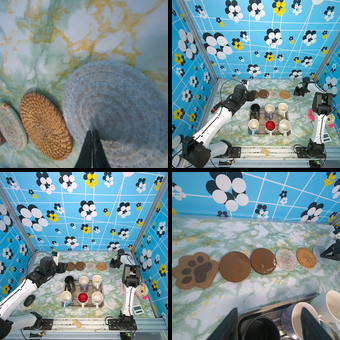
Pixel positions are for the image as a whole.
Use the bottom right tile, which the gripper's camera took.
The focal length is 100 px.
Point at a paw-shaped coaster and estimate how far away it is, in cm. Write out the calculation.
Pixel: (195, 270)
Endpoints: (193, 254), (195, 286)
Span in the image = sqrt((195 - 193)**2 + (286 - 254)**2) = 32 px
Physical span ~ 10.0 cm
Distance = focal length * physical span / span in the image = 100 * 10.0 / 32 = 31.2 cm
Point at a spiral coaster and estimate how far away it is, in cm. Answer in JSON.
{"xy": [318, 250], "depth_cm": 54.0}
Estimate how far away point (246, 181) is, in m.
0.403
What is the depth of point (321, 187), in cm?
52.2
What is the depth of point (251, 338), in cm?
27.4
